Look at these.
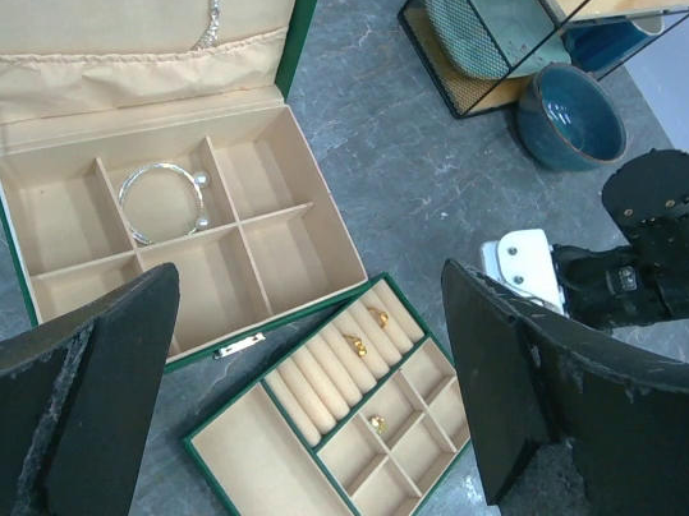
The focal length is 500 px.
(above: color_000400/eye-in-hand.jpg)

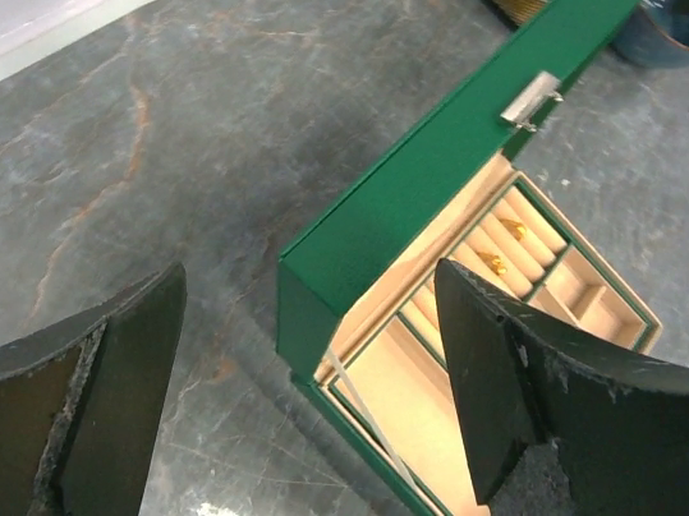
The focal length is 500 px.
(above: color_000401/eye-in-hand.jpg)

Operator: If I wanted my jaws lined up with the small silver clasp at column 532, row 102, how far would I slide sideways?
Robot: Approximately 8.6 cm to the right.
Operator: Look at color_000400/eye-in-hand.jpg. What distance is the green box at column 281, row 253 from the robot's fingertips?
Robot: I estimate 28.6 cm.
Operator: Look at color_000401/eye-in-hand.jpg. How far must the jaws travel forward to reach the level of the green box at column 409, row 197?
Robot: 3.4 cm from the fingertips.
